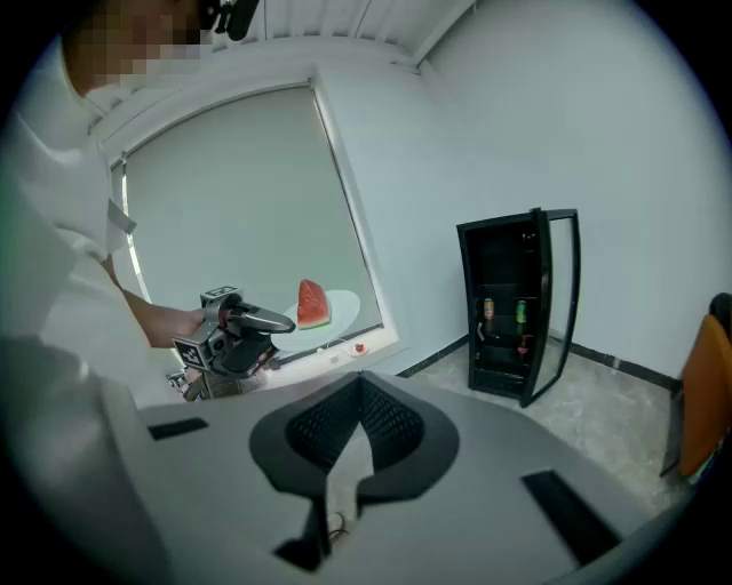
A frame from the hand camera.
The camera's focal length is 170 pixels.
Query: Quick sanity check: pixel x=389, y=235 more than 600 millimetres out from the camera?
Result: yes
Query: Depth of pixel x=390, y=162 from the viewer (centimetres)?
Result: 99 centimetres
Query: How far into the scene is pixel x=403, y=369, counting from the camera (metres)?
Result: 1.23 metres
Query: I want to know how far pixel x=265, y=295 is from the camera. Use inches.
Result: 41 inches
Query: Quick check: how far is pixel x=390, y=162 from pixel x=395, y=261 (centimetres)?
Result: 67 centimetres
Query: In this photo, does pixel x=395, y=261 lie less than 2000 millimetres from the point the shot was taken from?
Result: yes
